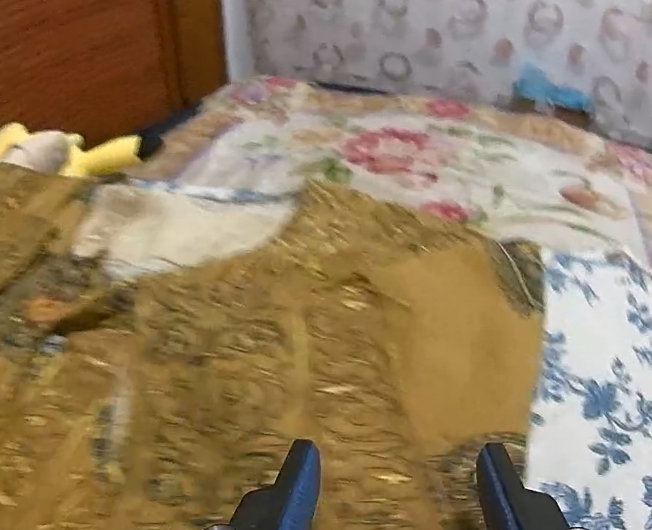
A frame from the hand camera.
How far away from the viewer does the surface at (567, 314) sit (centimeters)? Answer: 20.4 cm
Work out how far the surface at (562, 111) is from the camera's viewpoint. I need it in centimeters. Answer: 147.9 cm
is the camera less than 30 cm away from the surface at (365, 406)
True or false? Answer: True
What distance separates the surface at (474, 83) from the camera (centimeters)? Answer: 178.9 cm
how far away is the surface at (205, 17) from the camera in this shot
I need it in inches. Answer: 73.5 in
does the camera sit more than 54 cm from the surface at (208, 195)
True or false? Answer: False
